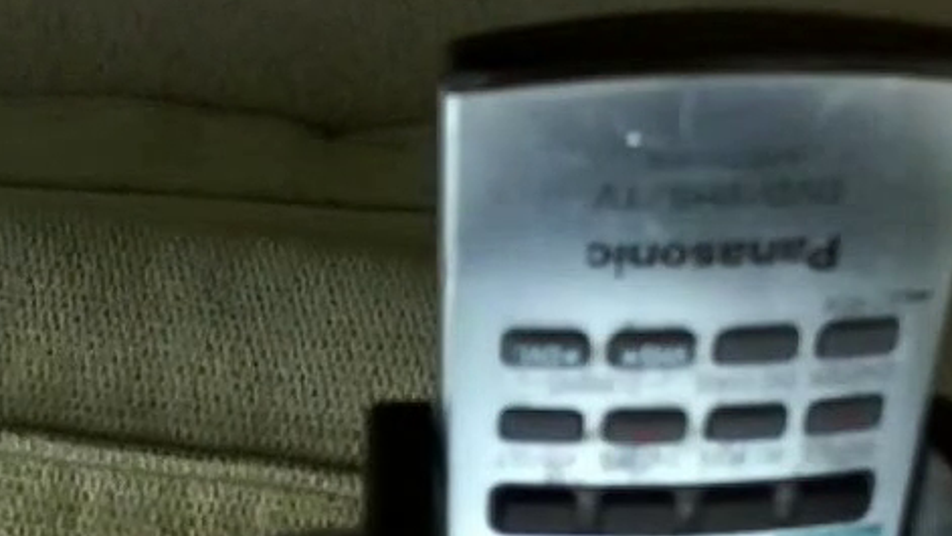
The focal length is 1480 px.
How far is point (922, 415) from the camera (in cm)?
15.1
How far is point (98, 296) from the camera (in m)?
0.400
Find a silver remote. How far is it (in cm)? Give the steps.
Location: (706, 166)
Edge pixels: (443, 414), (922, 414)
Span in the image = 922 - 443 = 479 px
Physical span ≈ 4.9 cm
Distance from the camera = focal length · physical span / span in the image = 1480 · 4.9 / 479 = 15.1 cm
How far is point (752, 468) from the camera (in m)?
0.151
